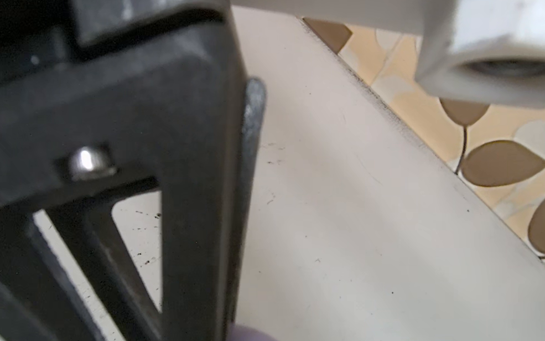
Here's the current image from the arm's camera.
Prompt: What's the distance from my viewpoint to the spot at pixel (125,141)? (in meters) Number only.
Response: 0.053

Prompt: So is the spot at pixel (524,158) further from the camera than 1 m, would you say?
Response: no

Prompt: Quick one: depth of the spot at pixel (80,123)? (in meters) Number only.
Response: 0.052

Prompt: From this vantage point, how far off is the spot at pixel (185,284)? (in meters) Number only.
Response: 0.060

